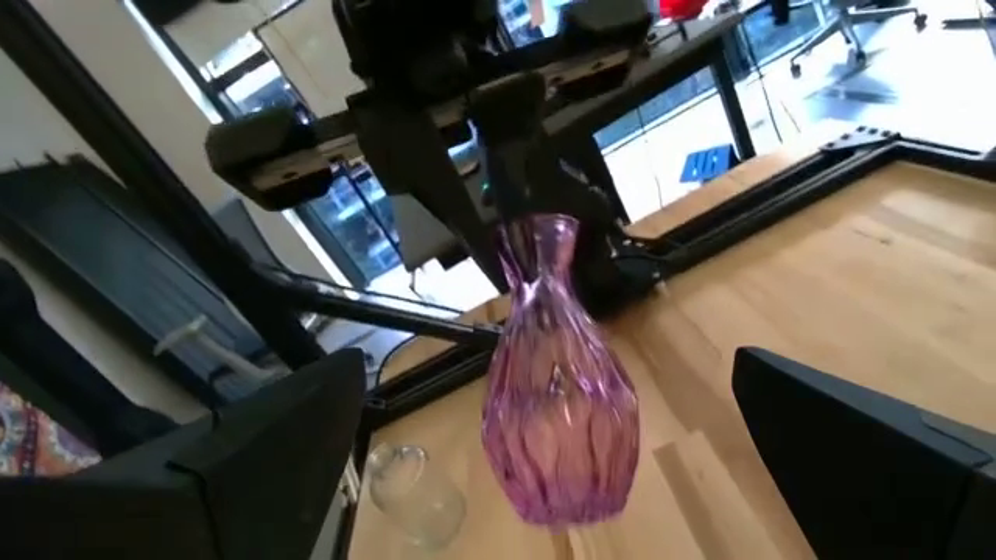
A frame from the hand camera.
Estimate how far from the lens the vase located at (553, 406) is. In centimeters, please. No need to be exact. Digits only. 17
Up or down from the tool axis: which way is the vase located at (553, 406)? down
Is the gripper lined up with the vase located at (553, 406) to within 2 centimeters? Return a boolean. false
